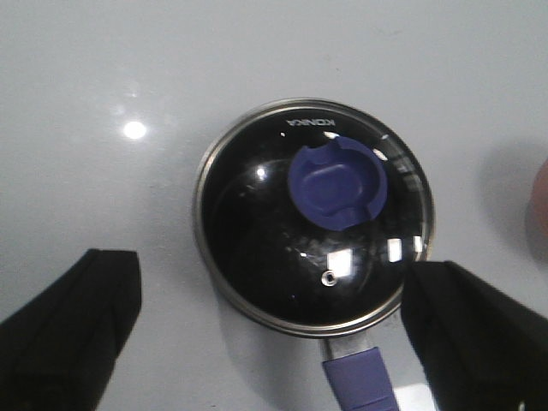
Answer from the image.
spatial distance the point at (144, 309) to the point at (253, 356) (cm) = 9.4
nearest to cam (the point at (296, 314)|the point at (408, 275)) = point at (408, 275)
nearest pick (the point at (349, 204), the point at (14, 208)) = point at (349, 204)
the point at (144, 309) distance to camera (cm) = 33.4
